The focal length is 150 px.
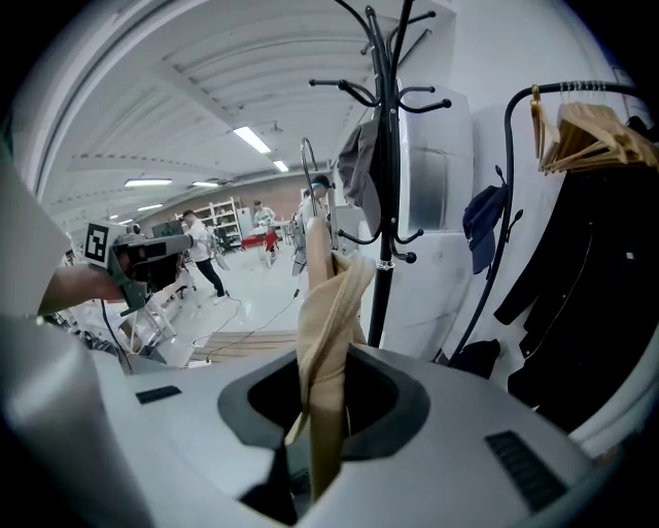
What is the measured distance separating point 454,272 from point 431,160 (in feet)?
1.724

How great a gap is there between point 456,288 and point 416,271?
0.318m

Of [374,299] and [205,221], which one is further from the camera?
[205,221]

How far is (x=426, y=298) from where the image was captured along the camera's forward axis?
696 mm

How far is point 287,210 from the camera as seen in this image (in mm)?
4739

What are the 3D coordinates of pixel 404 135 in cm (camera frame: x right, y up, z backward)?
(29.7, 51.5, -47.6)

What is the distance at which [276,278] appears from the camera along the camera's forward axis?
308.4cm

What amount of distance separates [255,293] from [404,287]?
261.8cm

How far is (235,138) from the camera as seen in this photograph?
215.0 cm

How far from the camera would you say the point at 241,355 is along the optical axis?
1.357 meters

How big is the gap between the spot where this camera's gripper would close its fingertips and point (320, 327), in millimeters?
31

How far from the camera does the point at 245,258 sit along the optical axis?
14.622 feet

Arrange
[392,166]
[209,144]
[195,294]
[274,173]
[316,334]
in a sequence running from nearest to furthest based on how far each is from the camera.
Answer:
[316,334], [392,166], [209,144], [195,294], [274,173]

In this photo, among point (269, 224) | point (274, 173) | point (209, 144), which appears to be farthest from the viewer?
point (274, 173)

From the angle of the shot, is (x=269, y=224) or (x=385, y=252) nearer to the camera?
(x=385, y=252)

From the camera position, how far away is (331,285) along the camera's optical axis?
0.280 feet

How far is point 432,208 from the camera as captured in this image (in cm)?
56.6

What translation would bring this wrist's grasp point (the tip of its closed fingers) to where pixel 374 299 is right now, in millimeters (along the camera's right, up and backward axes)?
(146, -52, -358)

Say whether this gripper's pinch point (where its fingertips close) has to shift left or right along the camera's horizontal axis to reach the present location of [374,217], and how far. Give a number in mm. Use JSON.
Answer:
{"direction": "right", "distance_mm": 107}

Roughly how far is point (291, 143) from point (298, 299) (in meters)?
3.430

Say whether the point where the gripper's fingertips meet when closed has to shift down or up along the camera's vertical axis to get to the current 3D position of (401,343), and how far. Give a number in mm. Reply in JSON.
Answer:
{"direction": "down", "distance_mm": 421}

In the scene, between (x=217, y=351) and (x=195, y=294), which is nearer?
(x=217, y=351)

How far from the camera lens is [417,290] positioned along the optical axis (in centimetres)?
66.9

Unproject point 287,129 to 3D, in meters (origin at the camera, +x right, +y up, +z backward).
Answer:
(-0.775, 2.543, -2.311)

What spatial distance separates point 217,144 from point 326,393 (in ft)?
12.530

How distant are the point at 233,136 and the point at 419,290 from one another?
3.530 metres

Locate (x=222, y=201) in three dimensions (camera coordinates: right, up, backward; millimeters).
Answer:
(-3552, 2138, -4398)
